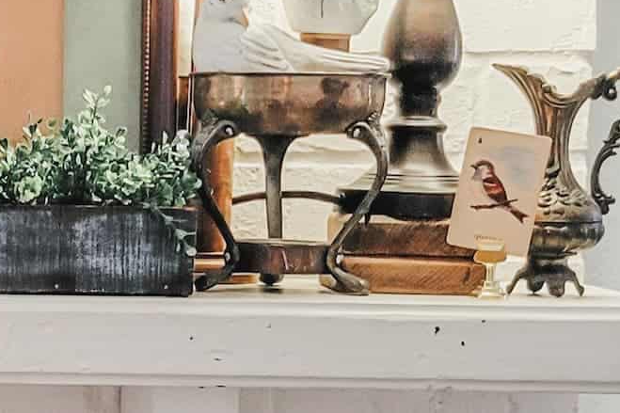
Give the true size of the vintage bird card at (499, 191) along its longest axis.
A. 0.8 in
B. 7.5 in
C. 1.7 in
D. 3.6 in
D
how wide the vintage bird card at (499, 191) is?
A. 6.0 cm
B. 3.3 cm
A
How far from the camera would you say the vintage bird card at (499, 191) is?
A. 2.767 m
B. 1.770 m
B
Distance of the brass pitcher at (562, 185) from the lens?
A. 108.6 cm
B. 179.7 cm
B
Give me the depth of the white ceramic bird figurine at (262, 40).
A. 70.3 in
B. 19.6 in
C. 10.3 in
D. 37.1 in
A
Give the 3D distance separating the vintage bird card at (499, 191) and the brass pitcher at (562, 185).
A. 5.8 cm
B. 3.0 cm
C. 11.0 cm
A
